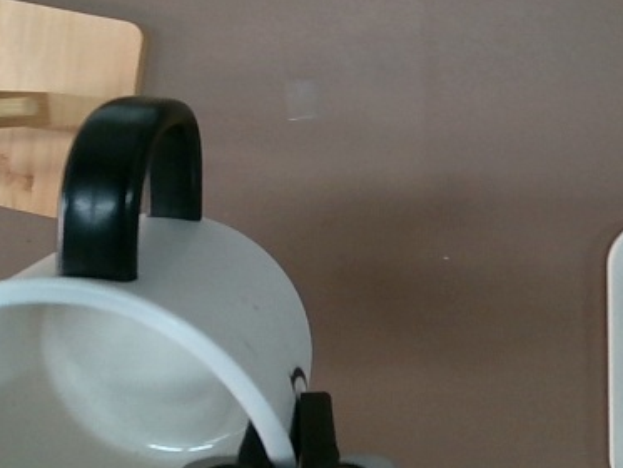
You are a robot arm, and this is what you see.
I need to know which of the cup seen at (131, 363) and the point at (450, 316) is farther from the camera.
Of the cup seen at (131, 363) and the point at (450, 316), the one farther from the camera is the point at (450, 316).
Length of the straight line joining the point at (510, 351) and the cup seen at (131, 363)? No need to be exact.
In the real scene, the point at (510, 351) and the cup seen at (131, 363) are separated by 14 inches, point to point.
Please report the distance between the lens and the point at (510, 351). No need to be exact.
The point at (510, 351) has a depth from the camera of 20 inches.
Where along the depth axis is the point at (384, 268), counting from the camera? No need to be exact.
The estimated depth of the point at (384, 268) from the camera is 20 inches.
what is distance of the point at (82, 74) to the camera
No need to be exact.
The depth at the point at (82, 74) is 19 inches.
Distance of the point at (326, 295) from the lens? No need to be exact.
The point at (326, 295) sits 20 inches from the camera.
